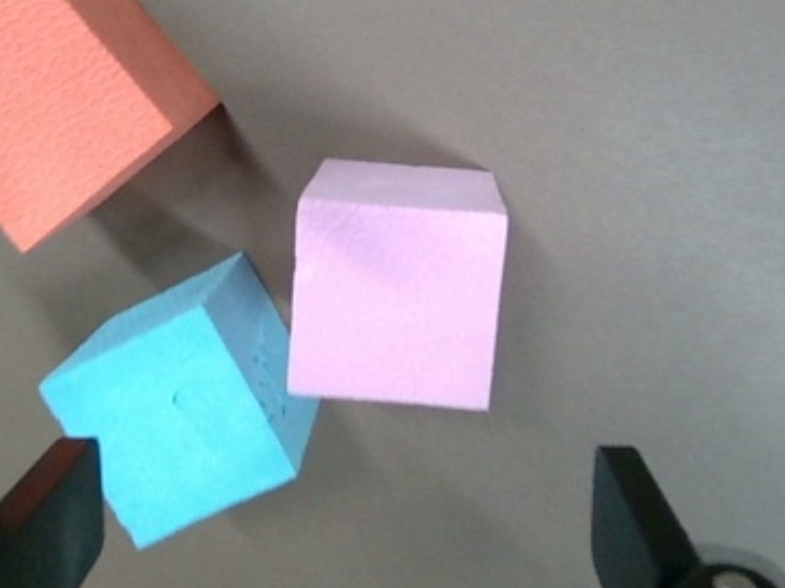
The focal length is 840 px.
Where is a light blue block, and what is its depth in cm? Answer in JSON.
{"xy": [182, 397], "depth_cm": 25.2}
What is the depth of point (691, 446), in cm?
31.3
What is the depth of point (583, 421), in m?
0.312
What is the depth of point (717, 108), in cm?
29.0
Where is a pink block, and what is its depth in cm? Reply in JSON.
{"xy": [402, 285], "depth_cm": 23.9}
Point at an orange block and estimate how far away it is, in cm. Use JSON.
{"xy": [52, 100], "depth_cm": 23.3}
